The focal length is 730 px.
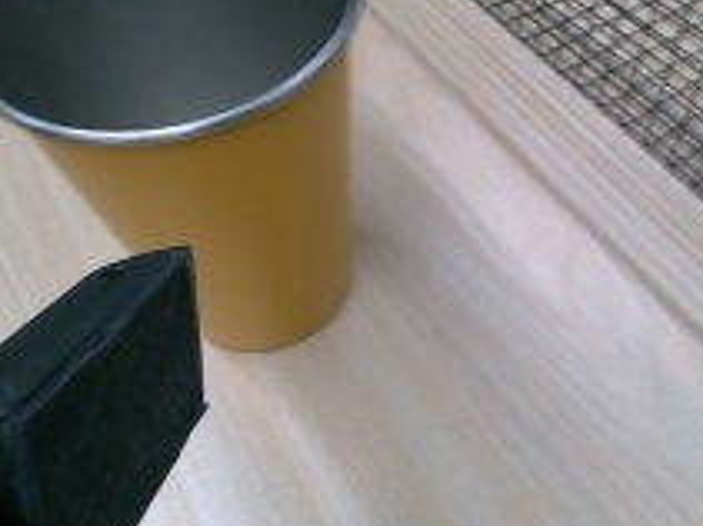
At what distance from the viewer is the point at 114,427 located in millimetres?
74

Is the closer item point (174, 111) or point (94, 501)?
point (94, 501)

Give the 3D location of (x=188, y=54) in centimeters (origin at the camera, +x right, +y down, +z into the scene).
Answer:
(-4.7, -6.1, 21.5)

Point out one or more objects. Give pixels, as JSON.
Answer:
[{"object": "cup", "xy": [184, 108]}]

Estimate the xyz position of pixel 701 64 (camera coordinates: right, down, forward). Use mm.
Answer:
(149, -85, 290)

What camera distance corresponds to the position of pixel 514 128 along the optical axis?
11.06 inches

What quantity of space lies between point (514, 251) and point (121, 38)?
14.0 centimetres

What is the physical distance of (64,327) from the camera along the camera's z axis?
0.073m

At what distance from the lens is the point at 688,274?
9.30 inches

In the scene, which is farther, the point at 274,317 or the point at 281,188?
the point at 274,317

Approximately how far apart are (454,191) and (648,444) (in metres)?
0.111

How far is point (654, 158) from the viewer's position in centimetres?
26.6

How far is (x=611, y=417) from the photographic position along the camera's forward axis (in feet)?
0.698

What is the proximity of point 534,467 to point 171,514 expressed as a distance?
0.103 metres

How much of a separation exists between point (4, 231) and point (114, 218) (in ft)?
0.406

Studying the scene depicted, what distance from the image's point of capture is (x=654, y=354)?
0.222 metres

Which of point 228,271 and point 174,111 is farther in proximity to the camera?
point 174,111

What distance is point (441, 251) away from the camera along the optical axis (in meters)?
0.252
